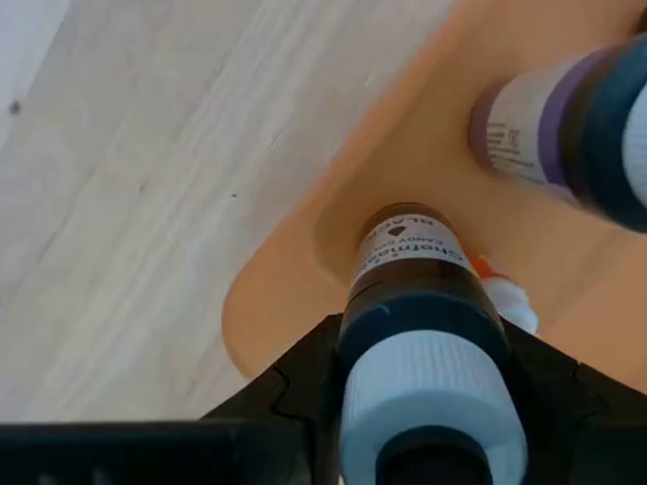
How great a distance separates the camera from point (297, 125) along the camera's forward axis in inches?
5.70

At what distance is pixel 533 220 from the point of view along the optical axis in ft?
0.481

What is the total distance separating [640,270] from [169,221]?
172 mm

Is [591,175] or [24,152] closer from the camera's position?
[591,175]

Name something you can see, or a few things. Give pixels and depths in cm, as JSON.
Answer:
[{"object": "dark food coloring bottle", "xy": [411, 282], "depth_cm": 8.3}]

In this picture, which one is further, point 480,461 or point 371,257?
point 371,257

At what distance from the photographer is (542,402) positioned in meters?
0.064

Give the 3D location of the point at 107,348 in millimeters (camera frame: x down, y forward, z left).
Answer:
(42, 179, 84)

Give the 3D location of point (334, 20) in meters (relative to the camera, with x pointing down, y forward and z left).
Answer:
(-0.067, 0.133, -0.004)

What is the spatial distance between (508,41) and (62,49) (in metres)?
0.139

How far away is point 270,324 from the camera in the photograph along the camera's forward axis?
16.9cm

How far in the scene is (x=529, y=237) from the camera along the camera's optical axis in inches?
5.86

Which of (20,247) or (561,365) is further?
(20,247)

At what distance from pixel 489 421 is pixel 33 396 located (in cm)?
19.6

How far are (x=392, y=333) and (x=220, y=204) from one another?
97 mm

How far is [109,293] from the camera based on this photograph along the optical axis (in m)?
0.171

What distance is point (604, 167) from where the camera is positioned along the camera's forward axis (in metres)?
0.070

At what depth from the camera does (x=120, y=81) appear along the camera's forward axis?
14.6 centimetres
